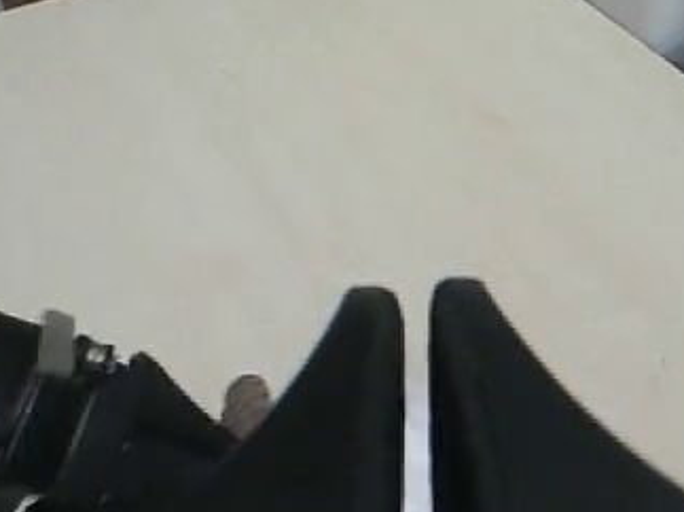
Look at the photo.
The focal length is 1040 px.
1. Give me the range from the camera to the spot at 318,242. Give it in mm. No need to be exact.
Roughly 518 millimeters.
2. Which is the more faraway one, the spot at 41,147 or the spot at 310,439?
It would be the spot at 41,147.
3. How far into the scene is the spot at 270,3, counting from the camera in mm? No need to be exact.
The camera is 668 millimeters from the spot at 270,3.
